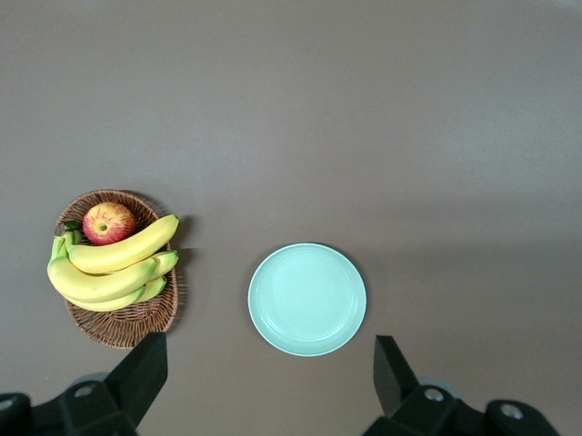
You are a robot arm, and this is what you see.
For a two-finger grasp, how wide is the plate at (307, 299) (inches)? 7.9 in
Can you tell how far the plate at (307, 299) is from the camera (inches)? 24.1 in
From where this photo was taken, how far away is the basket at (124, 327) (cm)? 63.1 cm
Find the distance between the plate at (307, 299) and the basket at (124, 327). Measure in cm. 33.5 cm
